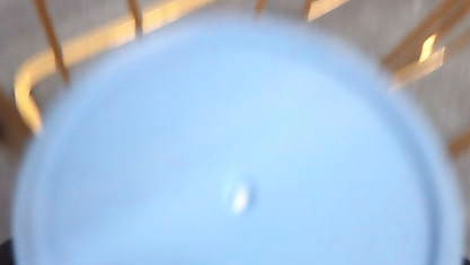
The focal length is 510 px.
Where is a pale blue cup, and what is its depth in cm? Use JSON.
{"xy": [238, 209], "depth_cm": 7.0}
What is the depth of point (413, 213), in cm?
7.2
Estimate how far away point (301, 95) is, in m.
0.079
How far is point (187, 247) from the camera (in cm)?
6.7
